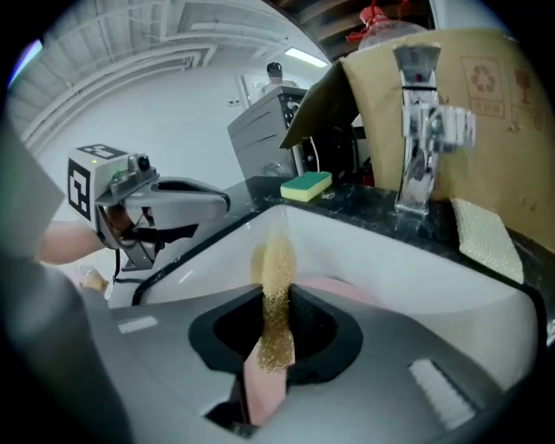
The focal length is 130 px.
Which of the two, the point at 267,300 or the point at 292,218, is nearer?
the point at 267,300

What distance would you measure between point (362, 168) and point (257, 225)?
2.455 ft

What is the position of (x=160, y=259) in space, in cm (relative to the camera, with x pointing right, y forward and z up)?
(-21.1, 18.2, -7.1)

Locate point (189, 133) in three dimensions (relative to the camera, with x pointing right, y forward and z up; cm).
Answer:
(-126.3, 143.7, 122.5)

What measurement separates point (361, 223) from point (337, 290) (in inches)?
5.15

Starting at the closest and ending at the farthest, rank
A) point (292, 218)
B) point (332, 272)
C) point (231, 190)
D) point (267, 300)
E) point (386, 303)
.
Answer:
point (267, 300), point (386, 303), point (332, 272), point (292, 218), point (231, 190)

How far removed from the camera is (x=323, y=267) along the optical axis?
0.798ft

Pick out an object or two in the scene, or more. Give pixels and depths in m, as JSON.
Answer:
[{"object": "pink plate", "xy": [338, 290], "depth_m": 0.202}, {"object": "tan sponge", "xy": [276, 295], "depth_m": 0.089}]

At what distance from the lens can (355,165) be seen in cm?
79.8

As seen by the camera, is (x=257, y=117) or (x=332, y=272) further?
(x=257, y=117)

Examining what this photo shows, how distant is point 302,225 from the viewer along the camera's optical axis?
0.255 m

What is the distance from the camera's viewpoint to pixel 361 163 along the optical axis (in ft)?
2.900

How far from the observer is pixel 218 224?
0.764ft

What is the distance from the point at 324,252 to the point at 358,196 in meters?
0.116

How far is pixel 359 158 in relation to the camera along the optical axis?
2.851 ft

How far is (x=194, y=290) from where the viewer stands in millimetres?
182

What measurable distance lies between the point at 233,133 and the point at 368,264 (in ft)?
2.862

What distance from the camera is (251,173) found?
0.797 m
